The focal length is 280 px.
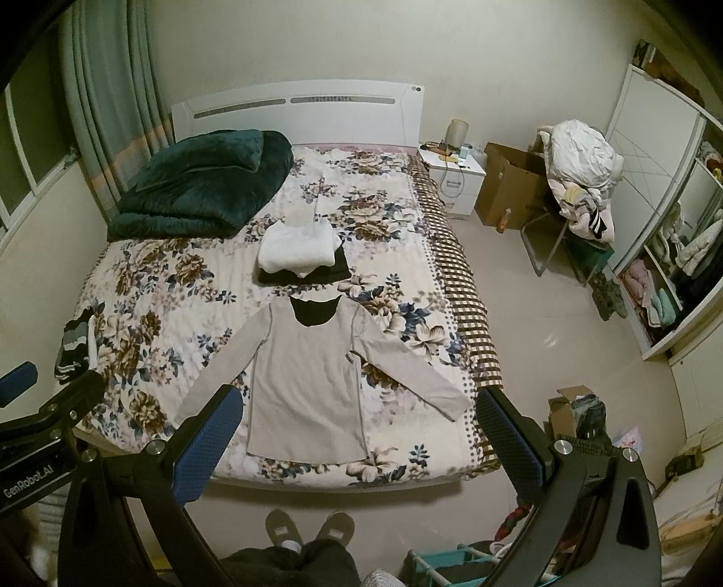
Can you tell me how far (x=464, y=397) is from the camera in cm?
74.2

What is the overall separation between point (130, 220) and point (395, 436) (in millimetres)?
1521

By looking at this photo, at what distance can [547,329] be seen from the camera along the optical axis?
1.501 meters

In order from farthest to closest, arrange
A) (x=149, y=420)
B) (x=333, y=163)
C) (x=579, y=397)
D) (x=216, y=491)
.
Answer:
(x=333, y=163), (x=579, y=397), (x=216, y=491), (x=149, y=420)

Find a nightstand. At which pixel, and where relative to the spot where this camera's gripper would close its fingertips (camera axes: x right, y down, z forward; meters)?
(457, 174), offset (0.677, -0.948, 1.555)

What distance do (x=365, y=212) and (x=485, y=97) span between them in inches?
57.53

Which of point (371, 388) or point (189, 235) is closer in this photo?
point (371, 388)

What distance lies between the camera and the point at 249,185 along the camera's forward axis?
1.149 meters

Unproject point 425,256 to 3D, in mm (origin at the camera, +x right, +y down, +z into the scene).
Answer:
(263, -197, 1061)

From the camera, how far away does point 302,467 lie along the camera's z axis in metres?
0.641

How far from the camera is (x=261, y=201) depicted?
1.187 meters

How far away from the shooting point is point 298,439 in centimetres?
67.7

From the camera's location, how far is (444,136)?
1.789 metres

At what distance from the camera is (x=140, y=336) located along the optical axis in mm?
775

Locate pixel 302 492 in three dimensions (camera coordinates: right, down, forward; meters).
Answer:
(-0.232, 0.763, 0.939)

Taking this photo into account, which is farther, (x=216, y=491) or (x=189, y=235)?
(x=189, y=235)

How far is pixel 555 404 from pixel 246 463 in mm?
1457

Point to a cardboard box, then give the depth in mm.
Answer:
(511,190), 1722 mm

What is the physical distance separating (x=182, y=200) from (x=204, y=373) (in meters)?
0.809
